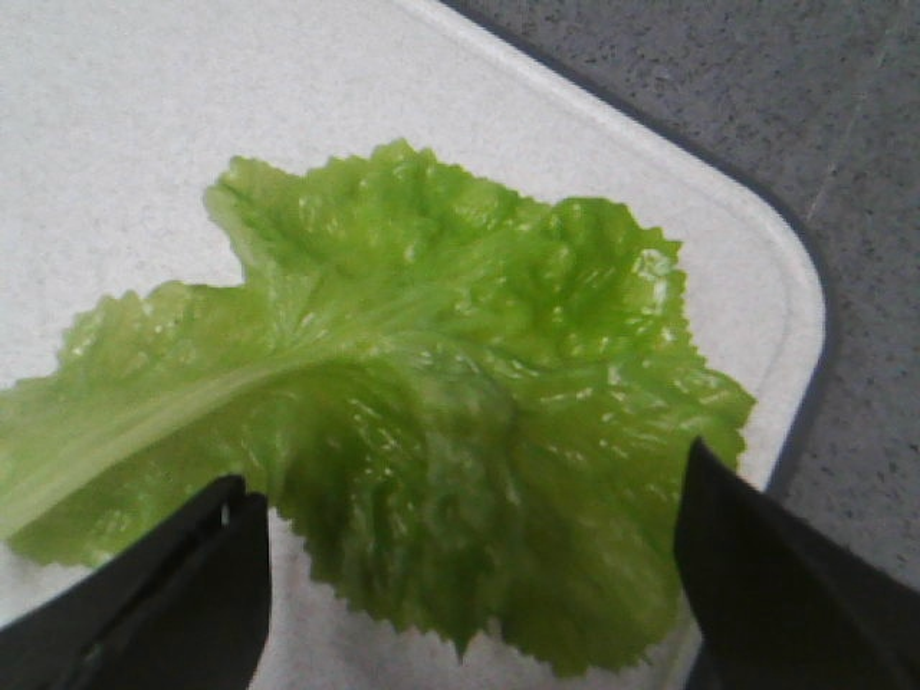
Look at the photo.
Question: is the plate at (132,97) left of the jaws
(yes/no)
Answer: yes

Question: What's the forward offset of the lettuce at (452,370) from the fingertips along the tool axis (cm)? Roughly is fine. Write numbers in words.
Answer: three centimetres

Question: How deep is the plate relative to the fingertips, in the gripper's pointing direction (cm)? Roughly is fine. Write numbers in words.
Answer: nine centimetres

